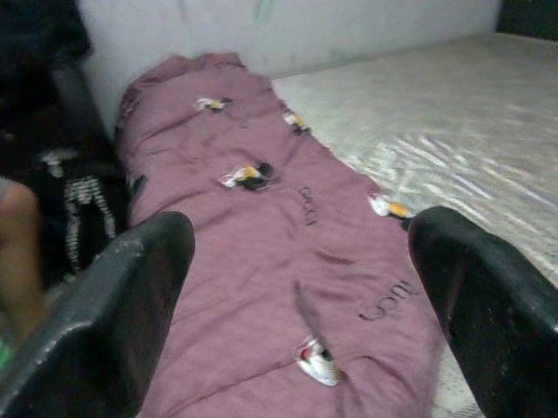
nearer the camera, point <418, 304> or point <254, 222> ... point <418, 304>
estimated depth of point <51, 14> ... 87.2 cm
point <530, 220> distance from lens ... 62.3 cm
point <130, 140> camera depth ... 107.2 cm
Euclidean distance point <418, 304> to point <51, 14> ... 103.8 cm
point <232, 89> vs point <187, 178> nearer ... point <187, 178>
